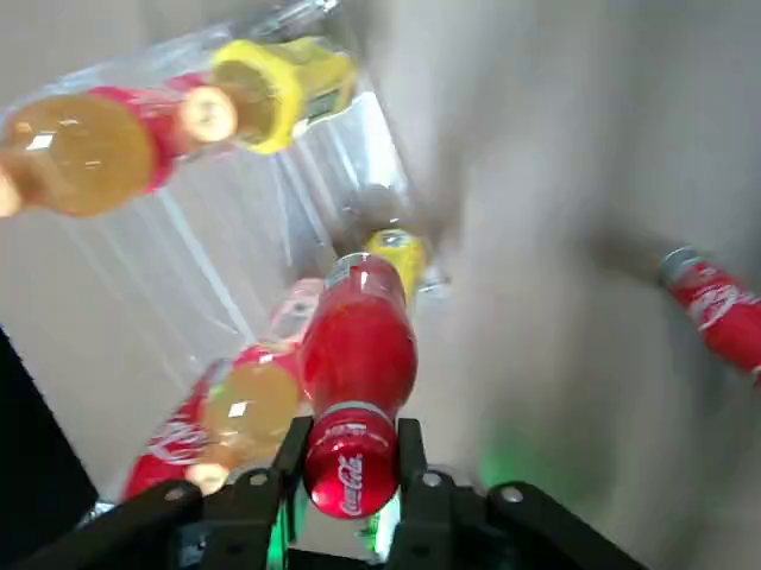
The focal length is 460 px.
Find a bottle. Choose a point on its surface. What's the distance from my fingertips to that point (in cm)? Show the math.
Where the fingertips would meet: pixel (358, 441), depth ≈ 15.6 cm
Bottle: pixel (358, 349), depth ≈ 17.9 cm
Ahead = object depth − fingertip depth = 17.9 − 15.6 = 2.3 cm
Right of the fingertips ≈ -0.1 cm
Down from the fingertips ≈ -2.8 cm
Straight-line distance = √(ahead² + right² + down²) = √(2.3² + (-0.1)² + (-2.8)²) = 3.6 cm
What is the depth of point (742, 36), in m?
0.361
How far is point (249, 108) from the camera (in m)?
0.265
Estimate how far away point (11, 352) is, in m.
0.736
